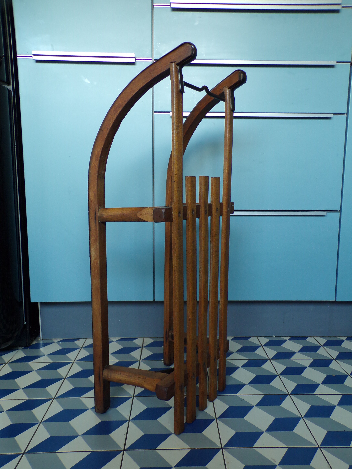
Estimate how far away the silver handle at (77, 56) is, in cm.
113.3
